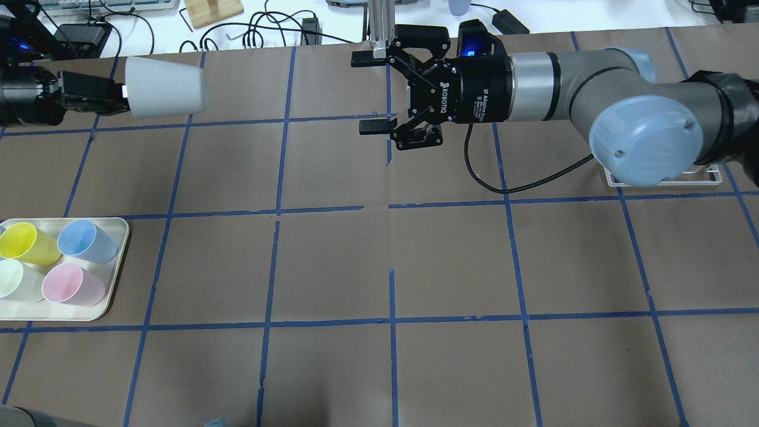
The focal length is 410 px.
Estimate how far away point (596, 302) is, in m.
0.778
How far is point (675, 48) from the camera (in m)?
1.012
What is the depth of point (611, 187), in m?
0.870
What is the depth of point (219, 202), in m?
0.908
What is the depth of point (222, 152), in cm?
96.6
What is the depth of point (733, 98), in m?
0.354
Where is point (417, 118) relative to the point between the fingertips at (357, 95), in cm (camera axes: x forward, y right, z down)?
0.4, 7.0, 2.7
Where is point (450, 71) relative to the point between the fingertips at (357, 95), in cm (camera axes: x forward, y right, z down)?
-3.8, 10.3, -1.6
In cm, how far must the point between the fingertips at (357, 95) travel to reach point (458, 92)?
11.8
